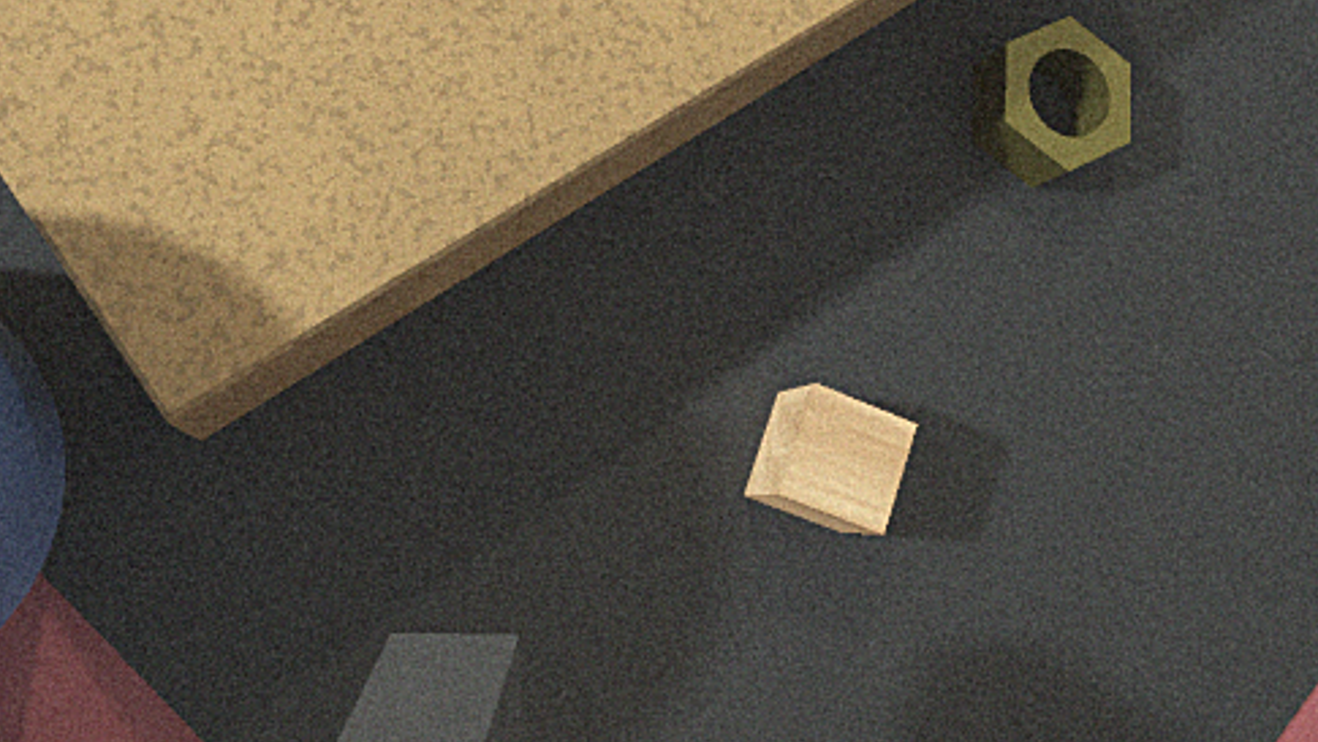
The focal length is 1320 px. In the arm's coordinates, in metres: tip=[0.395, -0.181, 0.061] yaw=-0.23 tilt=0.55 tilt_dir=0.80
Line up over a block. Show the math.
Block: pixel (830, 460)
Going straight down, the gripper lands at: (733, 634)
Error right in the image: about 0.010 m
Error up in the image: about 0.028 m
Image right, in the arm's axes = (cos(yaw), sin(yaw)) = (cos(-0.23), sin(-0.23)) = (0.974, -0.228)
Image up, in the arm's axes = (-sin(yaw), cos(yaw)) = (0.228, 0.974)
Move = error right * image right + error up * image up = 0.010 * (0.974, -0.228) + 0.028 * (0.228, 0.974) = (0.016, 0.025) m
Target = tip + move = (0.395, -0.181) + (0.016, 0.025) = (0.411, -0.156) m
Distance to move = sqrt(0.016^2 + 0.025^2) = 0.030 m
Lined up already (within 0.02 m)? 0.030 >= 0.02, so no
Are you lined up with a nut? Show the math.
Nut: pixel (1082, 88)
Going straight down, the gripper lands at: (733, 634)
Error right in the image: about 0.065 m
Error up in the image: about 0.098 m
Image right, in the arm's axes = (cos(yaw), sin(yaw)) = (cos(-0.23), sin(-0.23)) = (0.974, -0.228)
Image up, in the arm's axes = (-sin(yaw), cos(yaw)) = (0.228, 0.974)
Move = error right * image right + error up * image up = 0.065 * (0.974, -0.228) + 0.098 * (0.228, 0.974) = (0.086, 0.081) m
Target = tip + move = (0.395, -0.181) + (0.086, 0.081) = (0.481, -0.100) m
Distance to move = sqrt(0.086^2 + 0.081^2) = 0.118 m
Lined up (within 0.02 m)? 0.118 >= 0.02, so no
